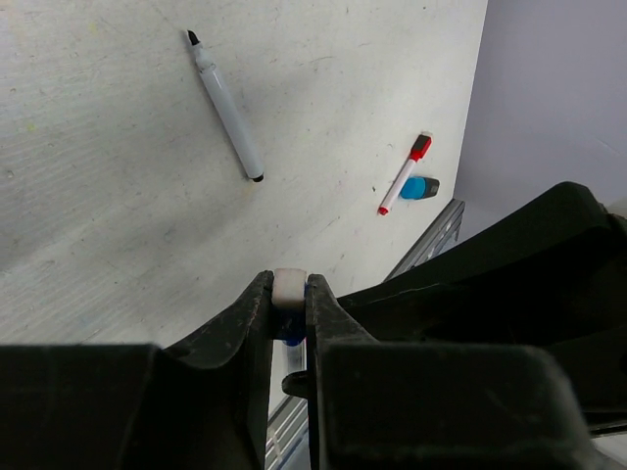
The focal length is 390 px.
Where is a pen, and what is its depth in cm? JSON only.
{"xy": [236, 126], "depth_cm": 20.1}
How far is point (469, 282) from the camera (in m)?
0.141
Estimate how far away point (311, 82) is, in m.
0.249
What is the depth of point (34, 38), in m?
0.126
